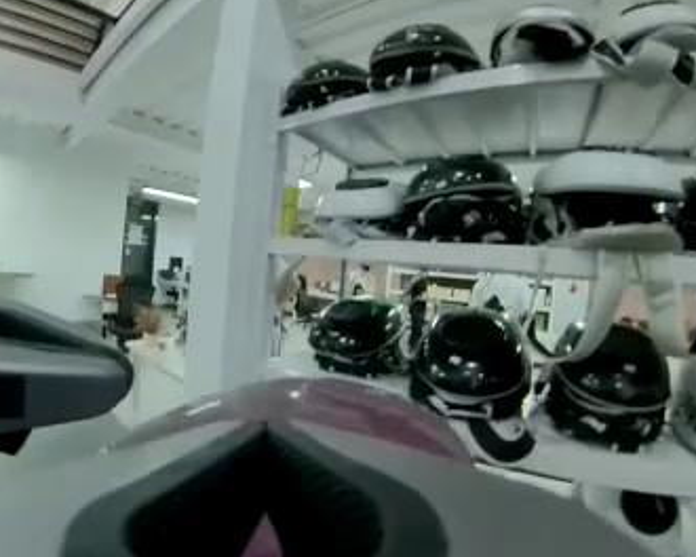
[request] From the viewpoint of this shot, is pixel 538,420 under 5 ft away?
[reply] Yes
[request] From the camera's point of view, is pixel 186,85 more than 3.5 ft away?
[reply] Yes
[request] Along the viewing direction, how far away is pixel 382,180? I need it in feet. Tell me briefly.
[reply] About 3.2 ft.
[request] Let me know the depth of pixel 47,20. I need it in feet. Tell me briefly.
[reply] Roughly 5.5 ft.
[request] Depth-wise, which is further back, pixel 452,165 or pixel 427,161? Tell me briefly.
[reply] pixel 427,161
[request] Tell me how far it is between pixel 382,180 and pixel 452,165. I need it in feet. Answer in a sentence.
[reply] The distance is about 0.8 ft.
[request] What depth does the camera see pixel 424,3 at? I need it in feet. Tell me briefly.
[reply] Maybe 4.9 ft.
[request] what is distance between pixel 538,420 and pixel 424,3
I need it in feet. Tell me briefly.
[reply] Straight line: 6.7 ft.
